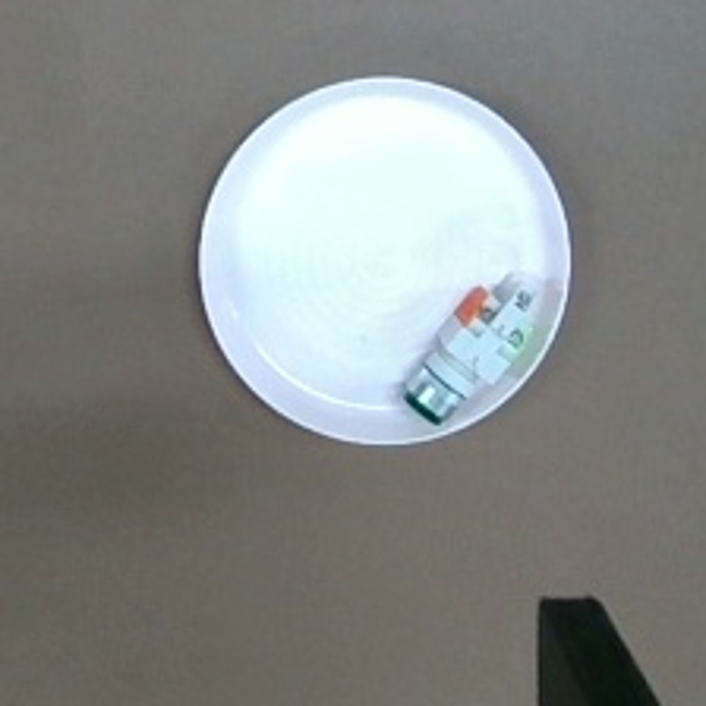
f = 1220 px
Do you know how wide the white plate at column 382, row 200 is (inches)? 7.2 inches
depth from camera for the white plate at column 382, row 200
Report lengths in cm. 61.6 centimeters
